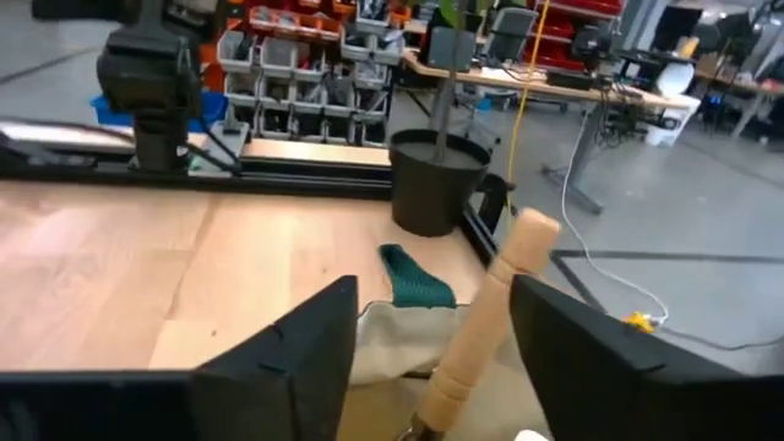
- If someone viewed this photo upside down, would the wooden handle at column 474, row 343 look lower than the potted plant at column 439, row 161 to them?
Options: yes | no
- no
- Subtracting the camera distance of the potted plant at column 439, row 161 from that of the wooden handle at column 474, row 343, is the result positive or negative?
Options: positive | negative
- negative
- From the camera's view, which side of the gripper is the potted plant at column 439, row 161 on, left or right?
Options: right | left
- right
